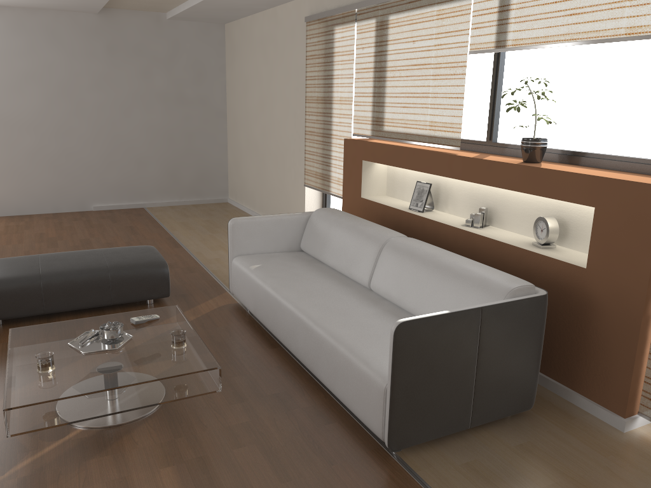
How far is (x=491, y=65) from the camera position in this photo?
377 cm

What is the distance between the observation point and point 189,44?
25.2ft

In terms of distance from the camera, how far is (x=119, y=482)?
2.30 m

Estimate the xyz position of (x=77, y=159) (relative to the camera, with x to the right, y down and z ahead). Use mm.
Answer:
(-3250, -1105, 7399)

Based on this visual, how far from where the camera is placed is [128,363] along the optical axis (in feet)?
8.76

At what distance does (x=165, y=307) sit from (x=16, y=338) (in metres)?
0.80

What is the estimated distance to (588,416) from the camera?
9.40 feet

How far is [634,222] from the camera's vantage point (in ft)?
8.52

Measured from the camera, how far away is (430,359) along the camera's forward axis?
2415 millimetres

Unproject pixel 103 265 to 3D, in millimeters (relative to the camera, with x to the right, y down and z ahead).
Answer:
(-1597, 153, 4053)

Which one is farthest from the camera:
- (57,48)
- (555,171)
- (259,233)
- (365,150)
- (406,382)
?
(57,48)

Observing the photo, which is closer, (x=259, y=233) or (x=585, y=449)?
(x=585, y=449)

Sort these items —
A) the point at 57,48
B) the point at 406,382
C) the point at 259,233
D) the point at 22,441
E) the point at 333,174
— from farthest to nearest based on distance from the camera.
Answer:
the point at 57,48
the point at 333,174
the point at 259,233
the point at 22,441
the point at 406,382

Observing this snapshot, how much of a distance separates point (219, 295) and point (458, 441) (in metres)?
2.43

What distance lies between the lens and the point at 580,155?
10.5 ft

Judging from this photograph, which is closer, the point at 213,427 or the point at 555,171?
the point at 213,427

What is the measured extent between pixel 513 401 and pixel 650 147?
146cm

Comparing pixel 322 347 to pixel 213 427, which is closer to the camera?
pixel 213 427

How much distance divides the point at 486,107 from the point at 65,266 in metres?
3.14

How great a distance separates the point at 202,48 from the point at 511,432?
6744mm

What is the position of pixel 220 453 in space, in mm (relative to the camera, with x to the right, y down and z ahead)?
(-467, 930, 2503)

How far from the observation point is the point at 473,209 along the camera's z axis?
3.92 m

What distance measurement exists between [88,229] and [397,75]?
164 inches
